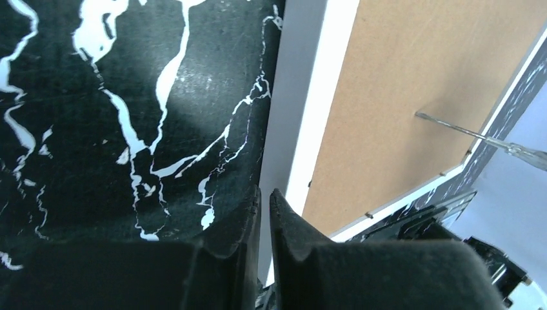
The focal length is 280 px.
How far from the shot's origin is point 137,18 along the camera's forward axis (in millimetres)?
93

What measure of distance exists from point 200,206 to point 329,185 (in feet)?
0.295

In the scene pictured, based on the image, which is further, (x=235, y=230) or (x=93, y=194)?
(x=93, y=194)

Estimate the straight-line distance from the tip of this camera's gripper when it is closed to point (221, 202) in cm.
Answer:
3.2

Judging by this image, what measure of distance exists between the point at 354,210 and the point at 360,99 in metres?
0.121

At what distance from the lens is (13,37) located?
7.8 cm

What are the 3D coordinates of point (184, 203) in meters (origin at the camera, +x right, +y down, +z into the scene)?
(-0.045, 0.024, 0.149)

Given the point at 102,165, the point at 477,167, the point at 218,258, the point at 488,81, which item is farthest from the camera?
the point at 477,167

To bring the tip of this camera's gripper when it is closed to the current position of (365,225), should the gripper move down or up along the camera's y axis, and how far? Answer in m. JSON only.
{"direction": "down", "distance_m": 0.048}

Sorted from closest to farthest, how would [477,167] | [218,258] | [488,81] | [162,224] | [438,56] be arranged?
[218,258] < [162,224] < [438,56] < [488,81] < [477,167]

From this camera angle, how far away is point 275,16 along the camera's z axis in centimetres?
12.4

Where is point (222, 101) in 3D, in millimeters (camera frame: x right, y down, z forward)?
(-22, -26, 130)

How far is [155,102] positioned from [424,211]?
510mm

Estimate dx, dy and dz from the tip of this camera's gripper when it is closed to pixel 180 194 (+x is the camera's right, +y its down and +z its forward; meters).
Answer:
(-0.043, 0.001, -0.006)

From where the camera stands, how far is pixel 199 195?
15.2 cm

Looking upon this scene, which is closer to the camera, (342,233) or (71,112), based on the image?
(71,112)

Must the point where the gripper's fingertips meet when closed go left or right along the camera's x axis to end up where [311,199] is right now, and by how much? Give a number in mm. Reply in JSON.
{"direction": "right", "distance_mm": 31}

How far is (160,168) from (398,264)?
0.117 m

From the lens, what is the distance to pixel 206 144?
13.8cm

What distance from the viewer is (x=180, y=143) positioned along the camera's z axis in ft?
0.422

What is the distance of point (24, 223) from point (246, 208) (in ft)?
0.280

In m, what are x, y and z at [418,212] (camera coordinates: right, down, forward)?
(0.258, 0.093, 0.474)

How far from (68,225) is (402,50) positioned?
7.54 inches

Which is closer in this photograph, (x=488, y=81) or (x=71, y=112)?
(x=71, y=112)

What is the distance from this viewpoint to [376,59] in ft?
0.493

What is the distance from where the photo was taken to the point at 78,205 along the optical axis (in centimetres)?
11.5

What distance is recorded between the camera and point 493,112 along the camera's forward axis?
351 millimetres
